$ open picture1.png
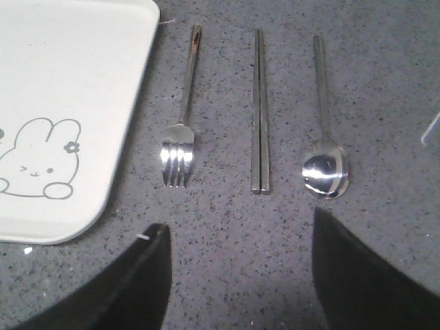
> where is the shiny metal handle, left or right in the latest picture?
right
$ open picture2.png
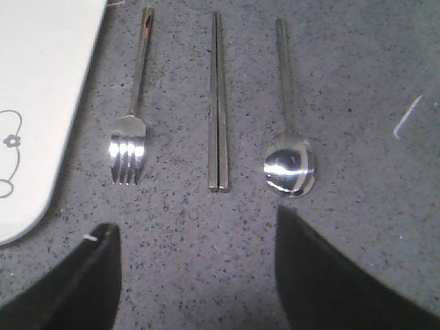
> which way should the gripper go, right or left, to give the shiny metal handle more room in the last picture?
right
